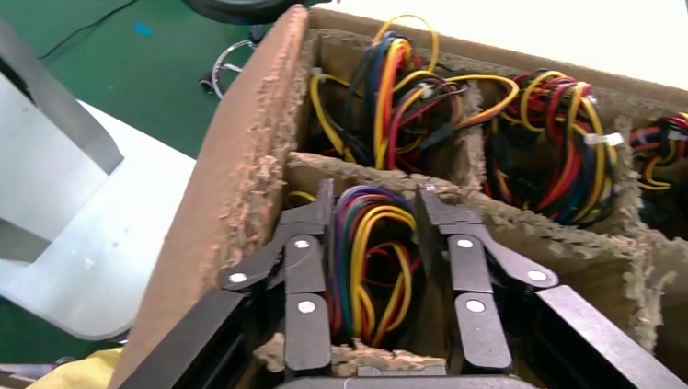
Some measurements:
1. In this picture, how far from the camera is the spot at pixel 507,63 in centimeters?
21 cm
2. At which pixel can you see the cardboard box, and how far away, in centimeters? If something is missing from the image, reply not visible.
251,174, 16 cm
